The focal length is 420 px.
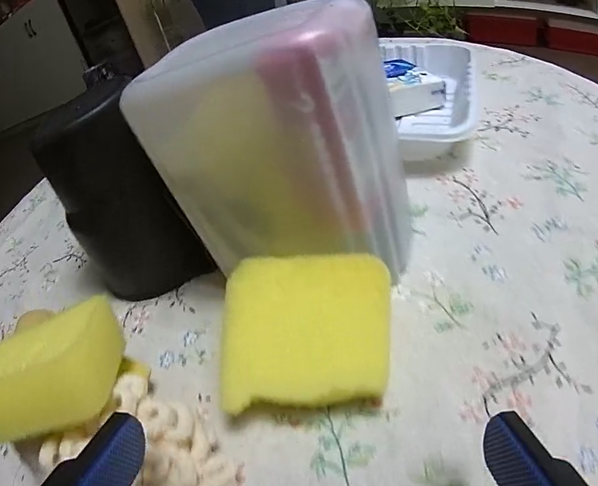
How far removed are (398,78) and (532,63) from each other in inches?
7.34

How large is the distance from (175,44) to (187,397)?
252.4cm

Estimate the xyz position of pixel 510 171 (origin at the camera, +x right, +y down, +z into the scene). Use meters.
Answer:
(0.133, -0.049, 0.236)

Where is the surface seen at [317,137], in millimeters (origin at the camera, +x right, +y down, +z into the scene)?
(6, -37, 140)

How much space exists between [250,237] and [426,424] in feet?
0.348

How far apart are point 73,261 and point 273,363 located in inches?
8.57

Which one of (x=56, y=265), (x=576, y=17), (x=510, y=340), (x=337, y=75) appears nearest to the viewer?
(x=337, y=75)

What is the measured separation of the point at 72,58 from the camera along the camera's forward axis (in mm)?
2315

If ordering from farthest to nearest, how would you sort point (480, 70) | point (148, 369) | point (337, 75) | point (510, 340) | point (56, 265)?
1. point (480, 70)
2. point (56, 265)
3. point (148, 369)
4. point (510, 340)
5. point (337, 75)

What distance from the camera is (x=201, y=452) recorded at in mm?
132

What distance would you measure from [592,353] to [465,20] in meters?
1.892

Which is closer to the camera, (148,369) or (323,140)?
(323,140)

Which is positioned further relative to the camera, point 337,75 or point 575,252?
point 575,252

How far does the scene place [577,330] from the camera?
14.9cm

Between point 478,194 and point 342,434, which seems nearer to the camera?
point 342,434

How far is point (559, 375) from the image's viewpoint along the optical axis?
0.137 meters

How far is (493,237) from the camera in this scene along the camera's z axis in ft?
0.657

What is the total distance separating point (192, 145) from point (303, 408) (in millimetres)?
115

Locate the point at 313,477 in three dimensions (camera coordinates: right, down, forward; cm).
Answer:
(0.5, 8.7, 13.6)

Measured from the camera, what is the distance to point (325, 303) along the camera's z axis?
0.490ft

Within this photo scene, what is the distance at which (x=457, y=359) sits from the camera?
0.515 ft

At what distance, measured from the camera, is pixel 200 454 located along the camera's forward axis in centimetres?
13.2

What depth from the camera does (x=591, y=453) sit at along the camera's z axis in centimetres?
11.0
